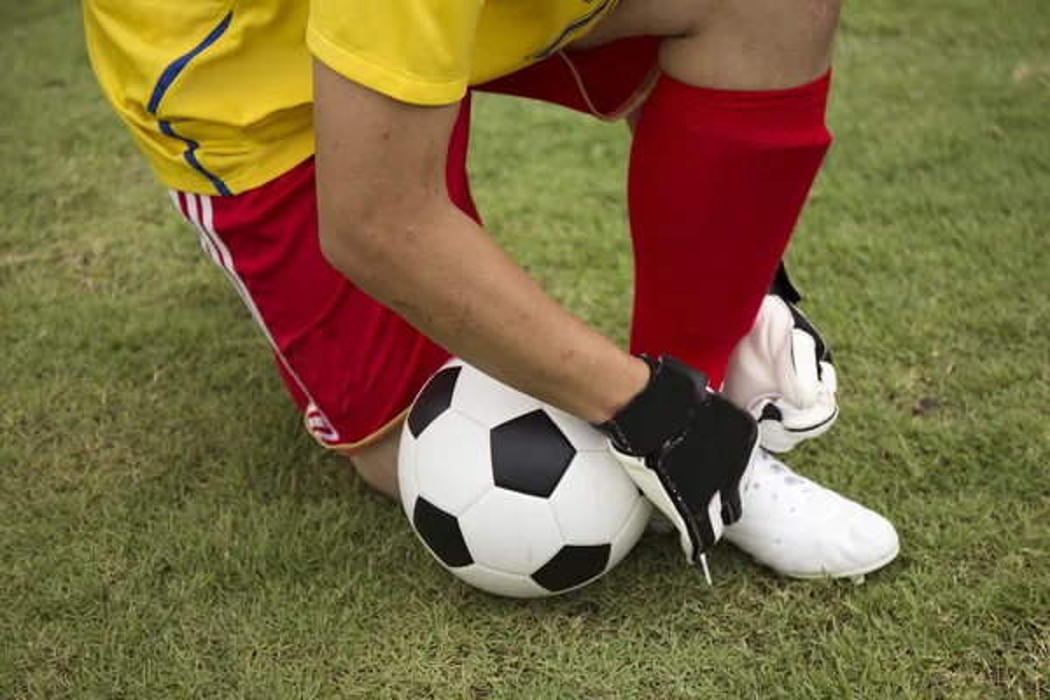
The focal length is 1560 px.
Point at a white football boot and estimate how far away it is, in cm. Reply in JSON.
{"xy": [807, 527], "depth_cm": 139.7}
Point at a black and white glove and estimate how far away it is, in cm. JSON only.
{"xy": [686, 450], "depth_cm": 129.1}
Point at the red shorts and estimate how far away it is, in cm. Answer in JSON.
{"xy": [340, 317], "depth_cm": 143.8}
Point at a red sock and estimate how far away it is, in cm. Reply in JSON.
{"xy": [716, 210], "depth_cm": 134.1}
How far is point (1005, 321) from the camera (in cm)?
172.6
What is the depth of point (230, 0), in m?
1.282
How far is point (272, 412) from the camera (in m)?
1.657
